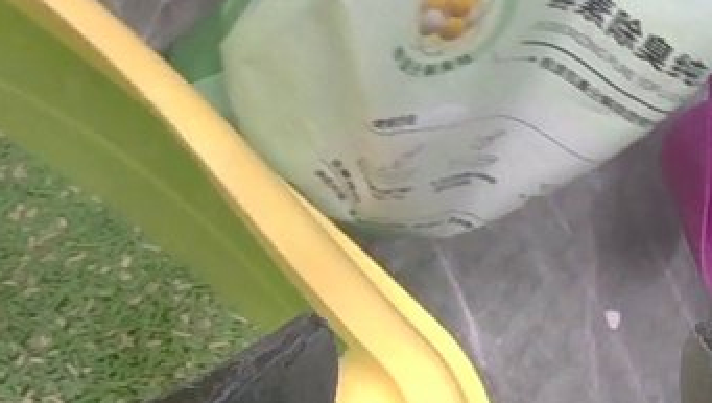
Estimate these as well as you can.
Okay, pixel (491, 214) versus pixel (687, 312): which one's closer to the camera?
pixel (491, 214)
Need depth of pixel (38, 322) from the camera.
36.6 cm
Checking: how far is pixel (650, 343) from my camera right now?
46.0 cm
